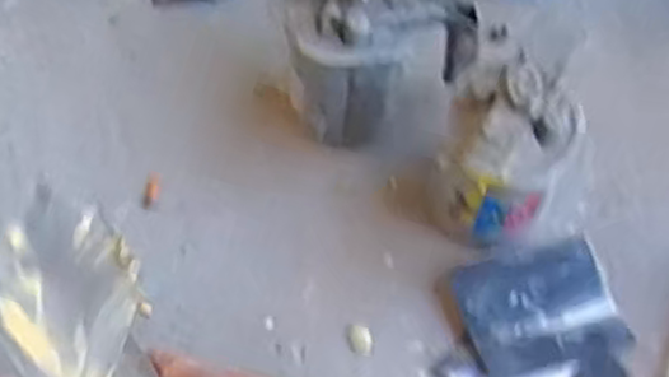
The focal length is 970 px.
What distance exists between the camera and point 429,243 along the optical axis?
0.889 metres

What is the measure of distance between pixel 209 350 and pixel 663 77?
0.529 meters

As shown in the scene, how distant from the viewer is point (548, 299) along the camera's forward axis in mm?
868

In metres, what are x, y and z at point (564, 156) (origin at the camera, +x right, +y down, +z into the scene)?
(0.184, -0.026, 0.798)

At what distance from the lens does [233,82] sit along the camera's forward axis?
979 millimetres

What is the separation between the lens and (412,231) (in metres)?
0.898

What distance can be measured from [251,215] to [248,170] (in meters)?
0.048

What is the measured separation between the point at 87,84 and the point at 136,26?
0.086 m

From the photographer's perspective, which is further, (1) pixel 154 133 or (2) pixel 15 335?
(1) pixel 154 133

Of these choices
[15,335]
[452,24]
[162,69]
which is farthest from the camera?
[162,69]

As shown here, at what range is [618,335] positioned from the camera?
0.859m

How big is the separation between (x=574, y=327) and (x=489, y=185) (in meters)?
0.167

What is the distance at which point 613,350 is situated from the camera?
0.851m

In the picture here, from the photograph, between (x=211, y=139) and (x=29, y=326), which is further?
(x=211, y=139)

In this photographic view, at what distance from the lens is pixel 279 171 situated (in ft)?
3.058

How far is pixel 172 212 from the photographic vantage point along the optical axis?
2.992 ft

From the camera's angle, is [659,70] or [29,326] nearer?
[29,326]

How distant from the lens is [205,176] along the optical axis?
3.042 ft

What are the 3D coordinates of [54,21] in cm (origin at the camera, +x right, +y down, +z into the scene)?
(-29.6, -17.7, 101.6)

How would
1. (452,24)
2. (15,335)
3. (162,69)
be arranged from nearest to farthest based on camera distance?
(15,335), (452,24), (162,69)

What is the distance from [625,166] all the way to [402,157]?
0.693 ft

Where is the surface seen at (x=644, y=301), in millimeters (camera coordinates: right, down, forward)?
(273, 100, 877)

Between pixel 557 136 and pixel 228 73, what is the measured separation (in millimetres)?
349
